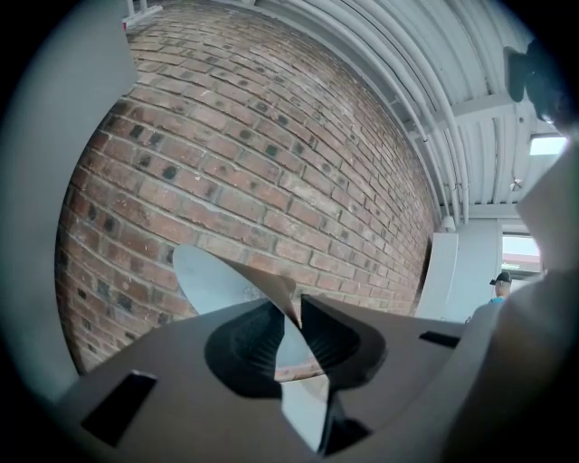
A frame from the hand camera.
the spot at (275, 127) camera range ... 13.4in.
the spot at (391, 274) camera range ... 26.7in.
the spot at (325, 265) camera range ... 17.2in.
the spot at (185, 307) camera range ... 10.1in.
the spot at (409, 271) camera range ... 33.1in.
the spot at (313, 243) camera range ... 16.3in.
